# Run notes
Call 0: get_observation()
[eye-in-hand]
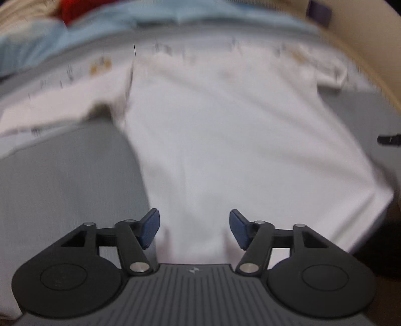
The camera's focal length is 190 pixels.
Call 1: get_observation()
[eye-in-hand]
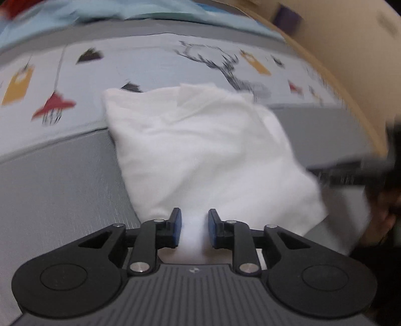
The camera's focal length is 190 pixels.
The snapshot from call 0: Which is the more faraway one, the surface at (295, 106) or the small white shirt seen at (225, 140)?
The surface at (295, 106)

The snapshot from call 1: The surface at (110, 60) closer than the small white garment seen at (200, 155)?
Nope

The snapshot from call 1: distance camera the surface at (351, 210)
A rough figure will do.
~298mm

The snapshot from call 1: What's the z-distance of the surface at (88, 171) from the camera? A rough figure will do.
~197mm

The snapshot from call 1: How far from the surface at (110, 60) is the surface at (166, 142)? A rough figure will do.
~279mm

